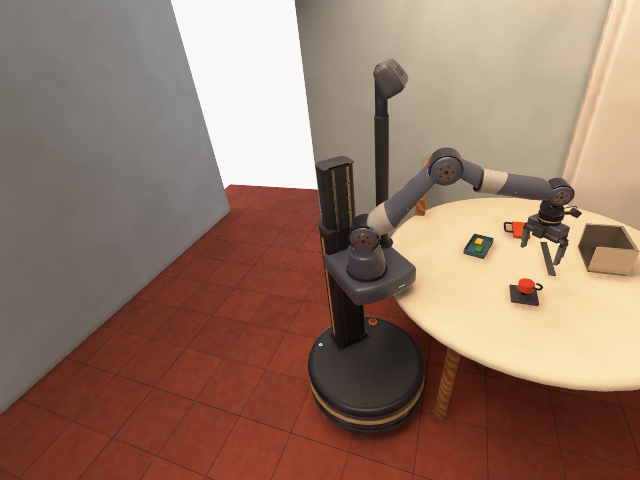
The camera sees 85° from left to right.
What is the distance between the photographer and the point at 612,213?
73.74 inches

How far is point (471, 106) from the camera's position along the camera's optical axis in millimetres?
1898

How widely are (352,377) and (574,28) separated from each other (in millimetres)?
1916

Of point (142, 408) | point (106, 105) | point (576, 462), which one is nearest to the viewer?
point (576, 462)

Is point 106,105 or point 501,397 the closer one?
point 501,397

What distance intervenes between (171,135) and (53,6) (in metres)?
1.09

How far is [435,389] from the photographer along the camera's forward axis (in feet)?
6.05

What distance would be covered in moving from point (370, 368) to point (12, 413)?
2.08m

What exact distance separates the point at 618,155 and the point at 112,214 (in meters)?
3.12

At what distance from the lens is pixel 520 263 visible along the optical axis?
4.816 ft

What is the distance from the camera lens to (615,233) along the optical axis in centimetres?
142.9

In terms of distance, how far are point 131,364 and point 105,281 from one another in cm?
69.8

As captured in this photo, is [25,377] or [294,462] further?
[25,377]

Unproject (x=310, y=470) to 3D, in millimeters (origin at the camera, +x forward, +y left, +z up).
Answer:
(1584, 43, -1055)

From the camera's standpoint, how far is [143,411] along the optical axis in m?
1.93

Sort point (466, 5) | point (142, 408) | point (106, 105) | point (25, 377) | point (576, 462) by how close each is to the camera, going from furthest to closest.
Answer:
point (106, 105)
point (25, 377)
point (142, 408)
point (466, 5)
point (576, 462)

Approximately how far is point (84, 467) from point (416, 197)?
2023 millimetres

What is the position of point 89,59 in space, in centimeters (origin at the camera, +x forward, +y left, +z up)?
(226.5, 150.8, 118.1)

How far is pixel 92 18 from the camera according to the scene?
2.25 metres

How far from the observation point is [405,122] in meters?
2.06

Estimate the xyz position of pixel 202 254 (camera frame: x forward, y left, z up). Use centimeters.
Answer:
(319.4, 108.4, -13.4)

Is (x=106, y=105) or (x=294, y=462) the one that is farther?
(x=106, y=105)

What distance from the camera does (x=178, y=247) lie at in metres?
3.19
